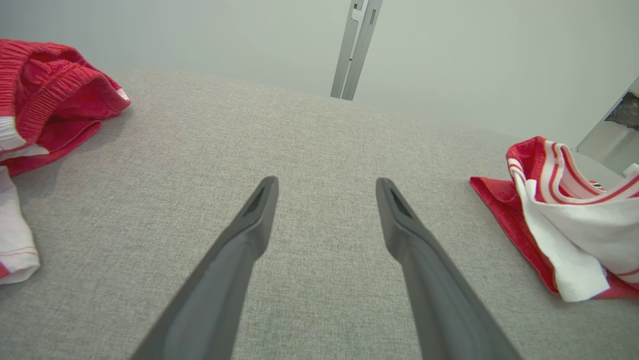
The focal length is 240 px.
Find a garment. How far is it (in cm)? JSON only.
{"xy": [569, 221], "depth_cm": 20.0}
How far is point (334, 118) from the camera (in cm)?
35.9
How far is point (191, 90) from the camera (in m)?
0.35
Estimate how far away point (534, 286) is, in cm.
20.2
